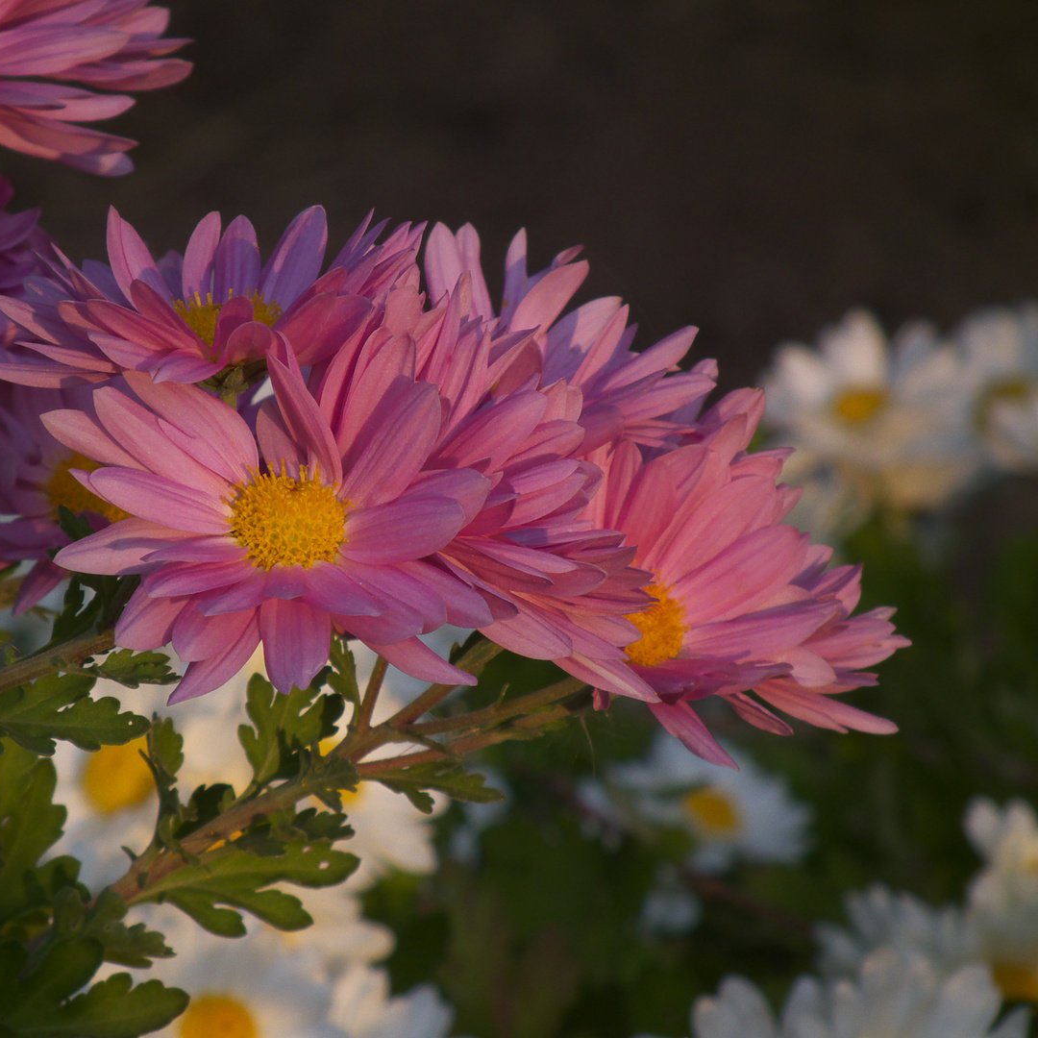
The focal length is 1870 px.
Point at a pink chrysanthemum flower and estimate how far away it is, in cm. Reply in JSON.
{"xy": [274, 526], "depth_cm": 26.3}
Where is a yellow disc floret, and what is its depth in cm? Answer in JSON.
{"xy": [288, 521], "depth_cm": 26.2}
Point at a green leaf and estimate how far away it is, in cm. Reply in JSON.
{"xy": [249, 884], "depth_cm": 30.6}
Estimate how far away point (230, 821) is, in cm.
28.6
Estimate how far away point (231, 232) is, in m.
0.280
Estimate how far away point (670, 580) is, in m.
0.285
